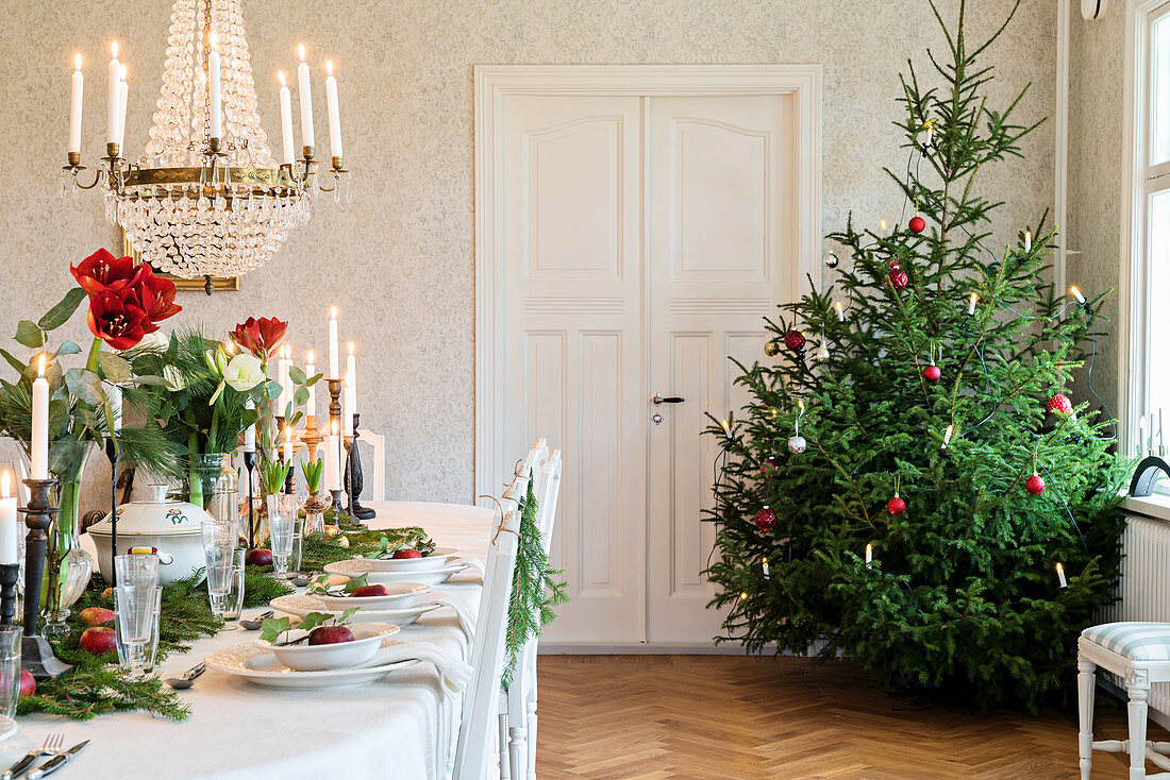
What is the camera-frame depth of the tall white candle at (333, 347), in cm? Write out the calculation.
Opposite edges: (333, 305), (334, 379)
Actual span across the view ≈ 19.1 cm
Span in pixels = √((334 − 333)² + (379 − 305)²) = 74 px
Focal length ≈ 1070 px
Depth = focal length × actual span ÷ span in pixels = 1070 × 19.1 ÷ 74 = 276.2 cm
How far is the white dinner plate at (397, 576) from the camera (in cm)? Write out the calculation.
Opposite edges: (324, 570), (482, 572)
Actual span across the view ≈ 30.6 cm
Span in pixels = √((482 − 324)² + (572 − 570)²) = 158 px
Depth = focal length × actual span ÷ span in pixels = 1070 × 30.6 ÷ 158 = 207.2 cm
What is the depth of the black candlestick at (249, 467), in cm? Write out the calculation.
Opposite edges: (250, 451), (249, 548)
Actual span across the view ≈ 21.1 cm
Span in pixels = √((250 − 249)² + (548 − 451)²) = 97 px
Depth = focal length × actual span ÷ span in pixels = 1070 × 21.1 ÷ 97 = 232.8 cm
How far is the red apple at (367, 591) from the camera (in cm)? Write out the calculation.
Opposite edges: (351, 593), (388, 592)
Actual span across the view ≈ 6.1 cm
Span in pixels = √((388 − 351)² + (593 − 592)²) = 37 px
Depth = focal length × actual span ÷ span in pixels = 1070 × 6.1 ÷ 37 = 176.4 cm
